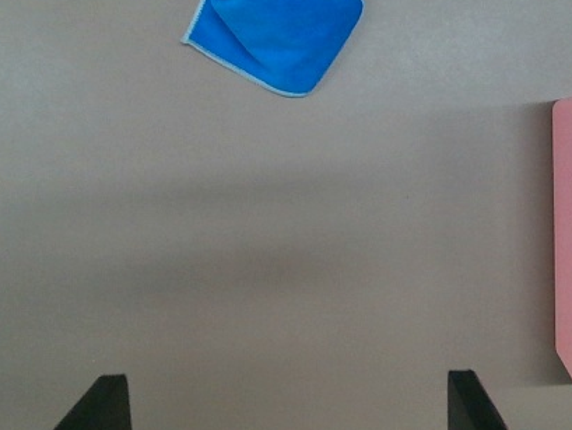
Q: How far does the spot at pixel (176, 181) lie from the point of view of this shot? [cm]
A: 63.9 cm.
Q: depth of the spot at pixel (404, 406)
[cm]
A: Approximately 66.1 cm.
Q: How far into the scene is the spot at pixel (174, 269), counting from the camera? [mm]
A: Its depth is about 661 mm.
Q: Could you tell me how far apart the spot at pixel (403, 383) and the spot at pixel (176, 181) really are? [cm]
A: ~36.1 cm
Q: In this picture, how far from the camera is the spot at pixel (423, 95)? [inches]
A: Approximately 23.1 in.
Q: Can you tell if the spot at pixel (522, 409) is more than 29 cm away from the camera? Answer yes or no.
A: yes
